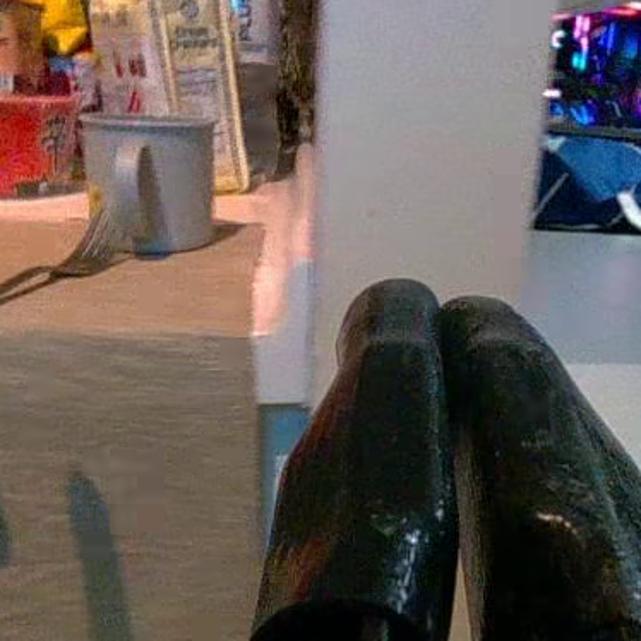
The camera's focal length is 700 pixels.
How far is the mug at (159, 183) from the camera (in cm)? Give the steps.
Actual span ≈ 7.1 cm
Edges: (88, 183), (211, 183)
Span in the image = 211 - 88 = 123 px
Depth = focal length × actual span / span in the image = 700 × 7.1 / 123 = 40.4 cm
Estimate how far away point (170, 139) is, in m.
0.401
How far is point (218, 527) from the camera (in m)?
0.334
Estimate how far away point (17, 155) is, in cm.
54.8
